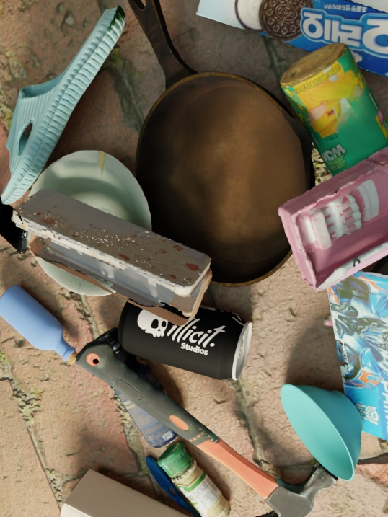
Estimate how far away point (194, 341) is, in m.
0.752
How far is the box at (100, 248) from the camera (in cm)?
73.8
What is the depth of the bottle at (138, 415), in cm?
85.1
